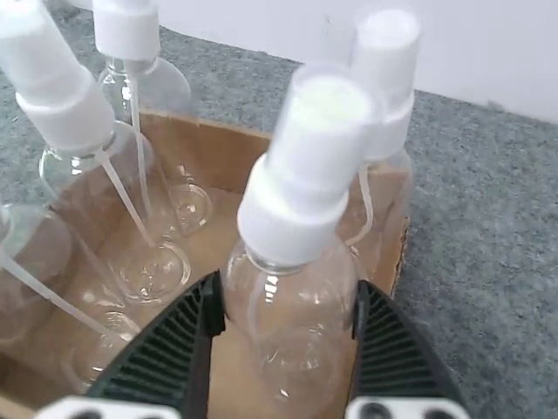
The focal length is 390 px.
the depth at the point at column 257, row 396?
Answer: About 17.7 centimeters
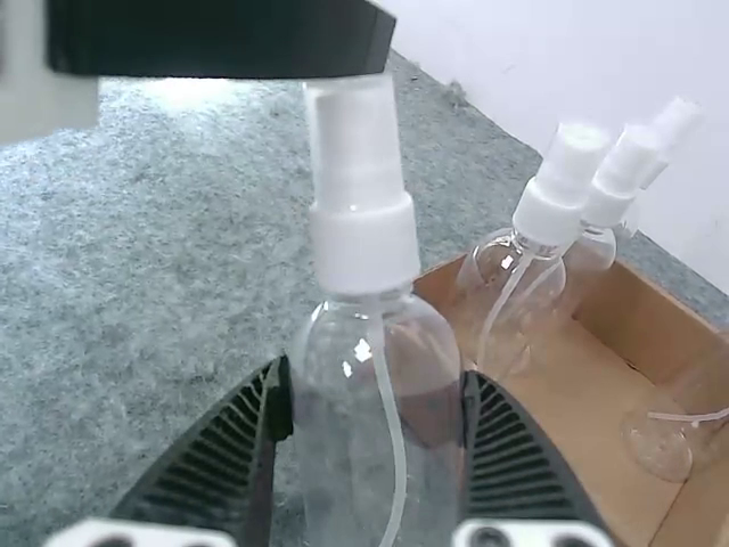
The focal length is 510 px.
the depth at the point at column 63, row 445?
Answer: About 20.3 centimeters
